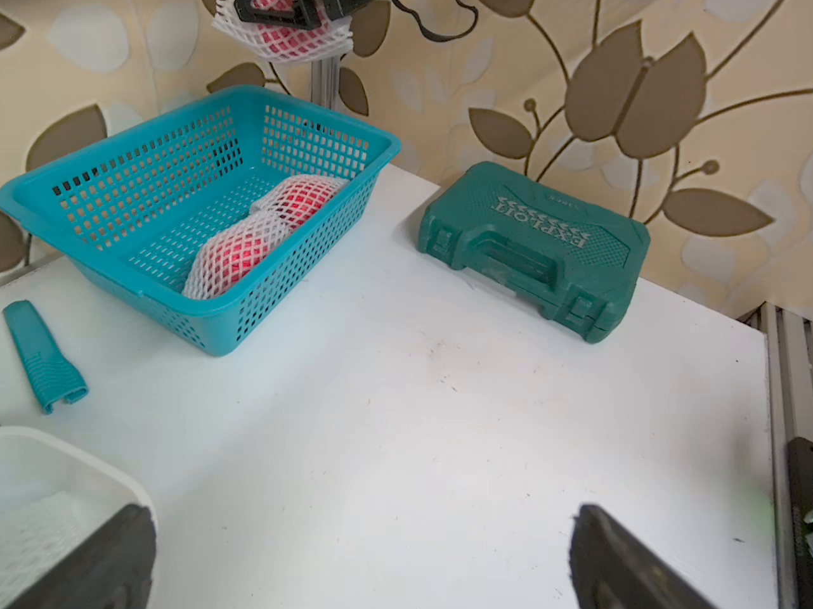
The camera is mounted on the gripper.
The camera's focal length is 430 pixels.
**How far does the hand have to reach forward to get level with the white tub at <19, 453>?**
The white tub at <19, 453>: 0.135 metres.

**Which way is the white tub at <19, 453> from the fingertips, left or right, and how far?**
Close to 0.220 metres left.

